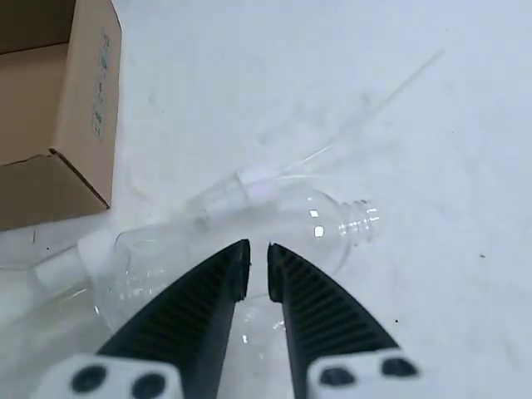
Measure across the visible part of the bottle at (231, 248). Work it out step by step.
True size ~ 14.9 cm
Endpoints: (96, 290), (372, 205)
Size in the image = sqrt((372 - 96)**2 + (290 - 205)**2) = 289 px
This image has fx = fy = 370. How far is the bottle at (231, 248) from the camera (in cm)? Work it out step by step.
Depth = focal length * true size / size in the image = 370 * 14.9 / 289 = 19.1 cm
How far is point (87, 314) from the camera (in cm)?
18.2
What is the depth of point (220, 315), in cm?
10.5
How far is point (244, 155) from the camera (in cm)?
22.7
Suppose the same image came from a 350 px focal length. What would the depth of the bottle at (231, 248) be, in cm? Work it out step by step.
Depth = focal length * true size / size in the image = 350 * 14.9 / 289 = 18.0 cm
